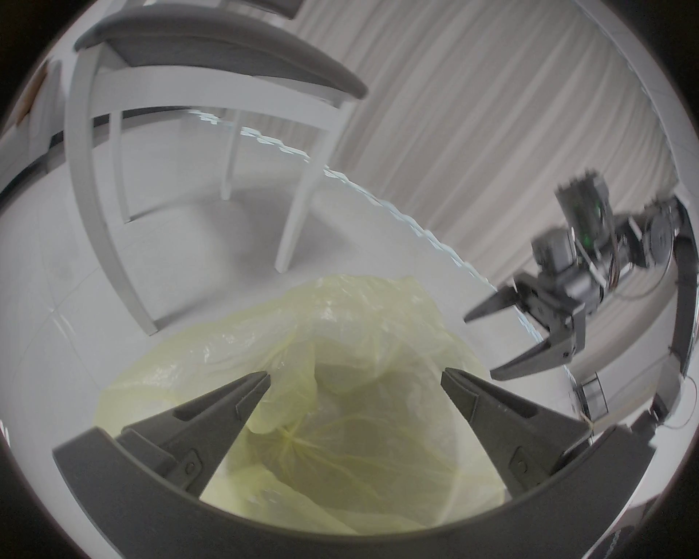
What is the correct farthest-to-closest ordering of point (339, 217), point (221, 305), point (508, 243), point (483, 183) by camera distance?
point (508, 243)
point (483, 183)
point (339, 217)
point (221, 305)

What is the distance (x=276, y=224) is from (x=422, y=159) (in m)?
1.01

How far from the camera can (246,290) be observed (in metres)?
0.40

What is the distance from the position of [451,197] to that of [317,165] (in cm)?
113.6

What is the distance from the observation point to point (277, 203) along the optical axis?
2.216 feet

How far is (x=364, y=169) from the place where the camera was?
1.17m

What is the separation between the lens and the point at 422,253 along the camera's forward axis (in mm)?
1033

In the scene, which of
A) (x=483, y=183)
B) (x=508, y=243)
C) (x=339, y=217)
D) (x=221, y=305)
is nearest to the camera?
(x=221, y=305)

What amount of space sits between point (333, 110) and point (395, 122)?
3.492 feet

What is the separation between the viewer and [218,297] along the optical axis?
35.2 cm

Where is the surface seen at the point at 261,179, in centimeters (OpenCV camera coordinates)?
(-41.2, -46.6, 75.1)

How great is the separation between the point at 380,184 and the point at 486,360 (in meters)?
1.20

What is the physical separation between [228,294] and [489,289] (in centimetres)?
171.0

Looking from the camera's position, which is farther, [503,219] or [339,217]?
[503,219]

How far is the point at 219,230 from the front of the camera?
1.513 feet

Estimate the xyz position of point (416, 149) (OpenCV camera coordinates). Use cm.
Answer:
(41.3, -82.6, 100.0)

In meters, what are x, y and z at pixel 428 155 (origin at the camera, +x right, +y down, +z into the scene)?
(0.489, -0.789, 0.998)

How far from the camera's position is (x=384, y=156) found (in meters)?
1.08

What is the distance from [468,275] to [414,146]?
3.177ft

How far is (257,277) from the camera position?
43.3cm

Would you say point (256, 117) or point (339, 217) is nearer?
point (339, 217)

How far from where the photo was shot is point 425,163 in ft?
3.39

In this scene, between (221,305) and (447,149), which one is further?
(447,149)
